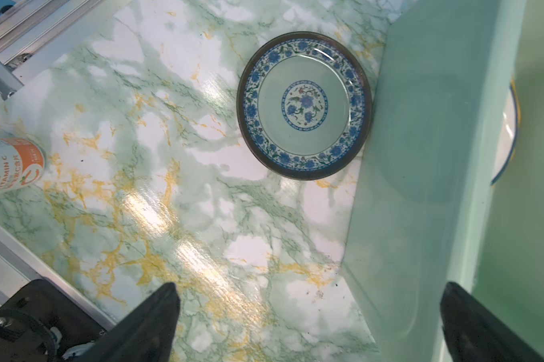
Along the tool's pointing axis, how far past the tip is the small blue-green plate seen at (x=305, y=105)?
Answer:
Approx. 24 centimeters.
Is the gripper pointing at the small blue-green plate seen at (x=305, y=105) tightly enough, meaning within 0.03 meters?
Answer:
yes
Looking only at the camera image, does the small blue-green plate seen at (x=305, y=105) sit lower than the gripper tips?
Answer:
No.
